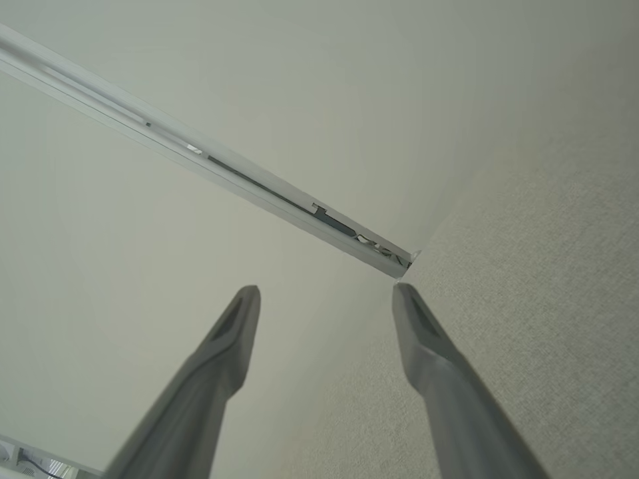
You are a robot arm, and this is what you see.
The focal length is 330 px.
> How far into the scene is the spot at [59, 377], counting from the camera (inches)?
It's 32.1 inches away.
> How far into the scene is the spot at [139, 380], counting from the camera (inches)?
It's 32.3 inches away.
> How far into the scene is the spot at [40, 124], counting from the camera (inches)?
It's 25.9 inches away.
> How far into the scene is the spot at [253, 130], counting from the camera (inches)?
It's 26.3 inches away.
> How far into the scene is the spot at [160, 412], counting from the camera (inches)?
It's 2.4 inches away.
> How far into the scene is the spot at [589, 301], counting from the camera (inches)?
It's 7.5 inches away.
